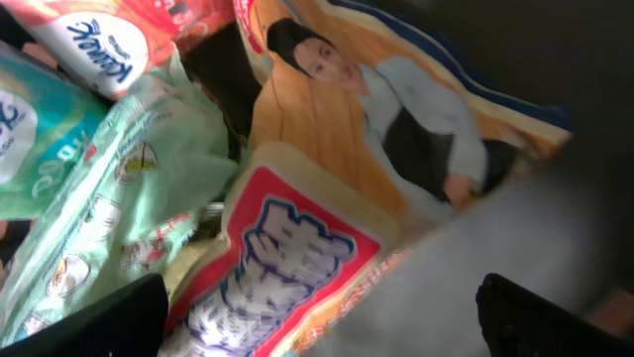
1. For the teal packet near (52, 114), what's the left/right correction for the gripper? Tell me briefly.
Probably 85 mm to the left.
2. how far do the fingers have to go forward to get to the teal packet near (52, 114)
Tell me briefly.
The teal packet near (52, 114): 30 mm.
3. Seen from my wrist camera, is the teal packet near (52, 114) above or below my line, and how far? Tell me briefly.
A correction of 46 mm up.
